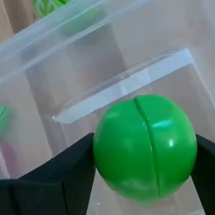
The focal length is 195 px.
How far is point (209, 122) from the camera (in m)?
0.141
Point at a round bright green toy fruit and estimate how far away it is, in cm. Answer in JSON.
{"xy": [145, 146], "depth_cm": 7.6}
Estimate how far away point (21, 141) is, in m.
0.172
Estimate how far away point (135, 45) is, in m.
0.152
